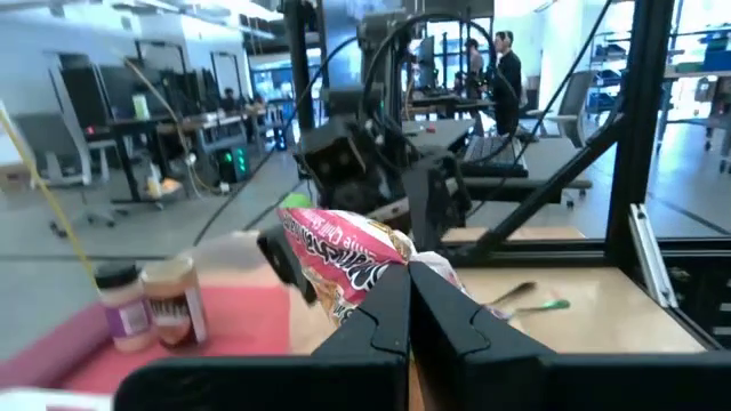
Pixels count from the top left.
(1) Filling the blank in 'the brown jar is to the ___ of the lime chili shrimp ramen packet near (346, 246)', which word makes it true, right or left? Return JSON.
Solution: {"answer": "left"}
(2) Advising a photographer using on-camera flash on two matching objects: which risks being overexposed, the lime chili shrimp ramen packet near (346, 246) or the brown jar? Return JSON.
Solution: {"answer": "the lime chili shrimp ramen packet"}
(3) If a robot told to pick up whichever of the brown jar or the lime chili shrimp ramen packet near (346, 246) is on the right grabbed the wrong one, which did it grab? Return JSON.
Solution: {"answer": "the brown jar"}
(4) If this photo were converted to a disparity image with closer points shown lighter, which would be darker, the brown jar or the lime chili shrimp ramen packet near (346, 246)? Return JSON.
Solution: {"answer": "the brown jar"}
